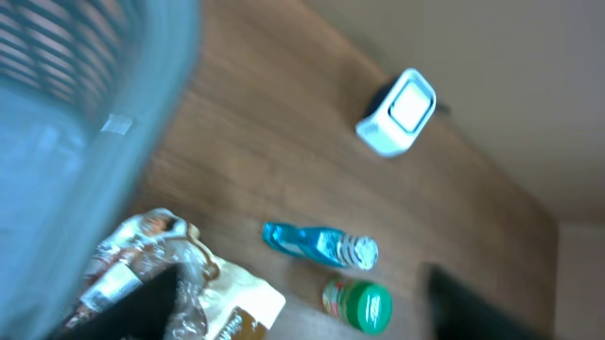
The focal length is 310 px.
Looking down the gripper's axis, how far ahead of the tips is the blue bottle located at (322,244)? In metres, please.
Answer:
0.184 meters
Looking down the gripper's axis, how far ahead of the tips is the green-lidded jar located at (357,300)? In metres, please.
Answer:
0.215 meters
how far left right up down to get on the green-lidded jar located at (357,300)
In metres, please.
Answer:
0.072 meters to the right, 0.259 meters down
